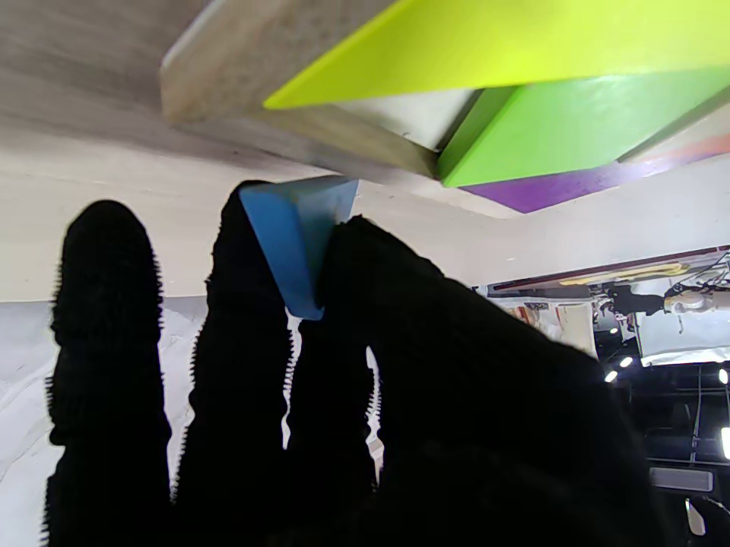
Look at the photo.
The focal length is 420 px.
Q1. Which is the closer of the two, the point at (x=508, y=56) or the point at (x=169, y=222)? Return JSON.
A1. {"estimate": "point at (x=508, y=56)"}

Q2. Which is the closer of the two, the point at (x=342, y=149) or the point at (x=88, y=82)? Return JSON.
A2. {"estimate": "point at (x=88, y=82)"}

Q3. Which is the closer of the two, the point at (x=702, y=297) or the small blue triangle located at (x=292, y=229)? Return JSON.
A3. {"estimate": "small blue triangle located at (x=292, y=229)"}

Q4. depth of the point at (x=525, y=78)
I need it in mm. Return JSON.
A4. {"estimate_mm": 72}

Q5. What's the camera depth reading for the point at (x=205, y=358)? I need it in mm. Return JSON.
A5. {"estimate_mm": 90}

